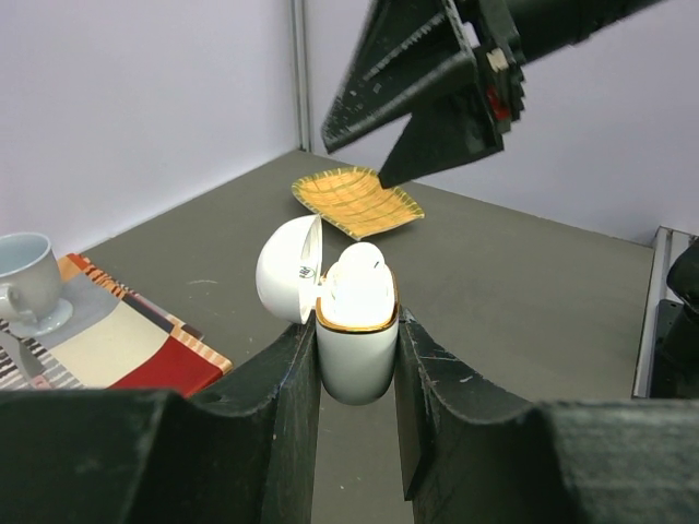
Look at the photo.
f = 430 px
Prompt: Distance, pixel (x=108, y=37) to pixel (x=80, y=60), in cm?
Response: Somewhere around 5.3cm.

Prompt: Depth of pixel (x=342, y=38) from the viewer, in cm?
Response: The camera is 83.3cm from pixel (x=342, y=38).

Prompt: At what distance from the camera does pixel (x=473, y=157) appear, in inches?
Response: Somewhere near 11.0in.

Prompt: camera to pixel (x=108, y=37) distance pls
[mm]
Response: The depth is 588mm.

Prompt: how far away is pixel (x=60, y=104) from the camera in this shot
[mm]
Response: 565mm or so.

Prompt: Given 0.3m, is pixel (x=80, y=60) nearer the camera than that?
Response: no

